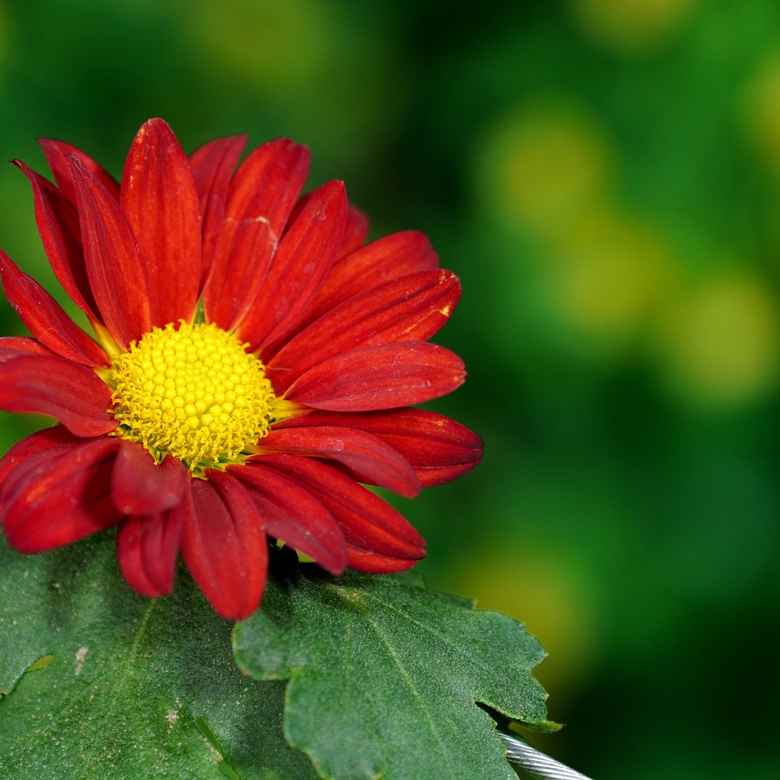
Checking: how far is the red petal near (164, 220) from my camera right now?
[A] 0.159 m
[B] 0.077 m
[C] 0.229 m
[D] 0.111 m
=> A
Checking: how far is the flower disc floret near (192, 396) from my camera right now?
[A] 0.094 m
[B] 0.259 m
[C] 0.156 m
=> C
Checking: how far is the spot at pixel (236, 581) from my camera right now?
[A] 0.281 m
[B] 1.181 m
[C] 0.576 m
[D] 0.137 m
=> D
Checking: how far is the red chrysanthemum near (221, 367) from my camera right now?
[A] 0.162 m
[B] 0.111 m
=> A
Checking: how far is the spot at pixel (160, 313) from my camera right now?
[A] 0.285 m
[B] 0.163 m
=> B
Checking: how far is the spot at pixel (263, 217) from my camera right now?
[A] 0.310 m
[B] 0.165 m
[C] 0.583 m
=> B
